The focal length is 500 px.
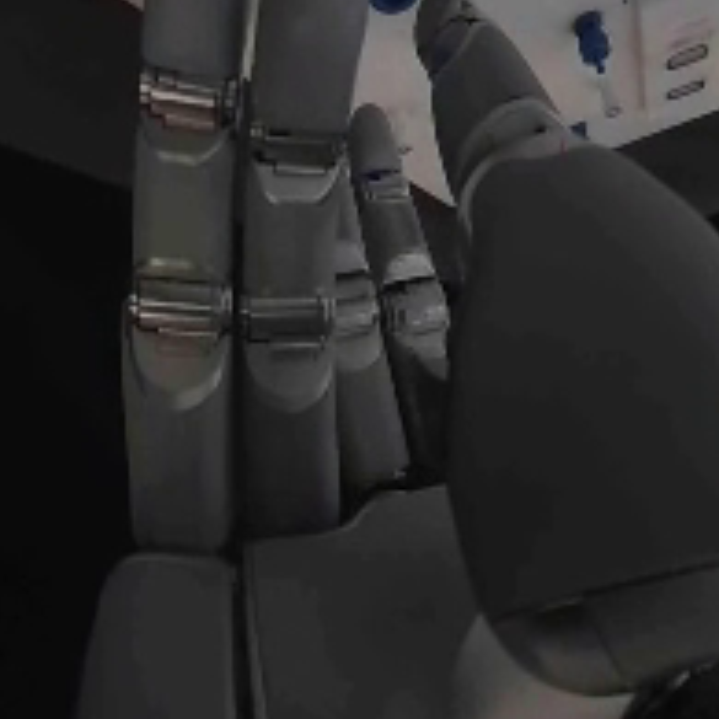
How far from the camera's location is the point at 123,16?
0.160m

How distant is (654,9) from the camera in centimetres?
15.4

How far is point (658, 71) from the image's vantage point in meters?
0.200

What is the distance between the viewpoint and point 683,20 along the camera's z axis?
6.32 inches

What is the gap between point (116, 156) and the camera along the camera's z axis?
254 millimetres

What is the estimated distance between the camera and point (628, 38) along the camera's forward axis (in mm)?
185

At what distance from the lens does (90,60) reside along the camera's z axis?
0.180 meters

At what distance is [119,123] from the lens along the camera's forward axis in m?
0.226
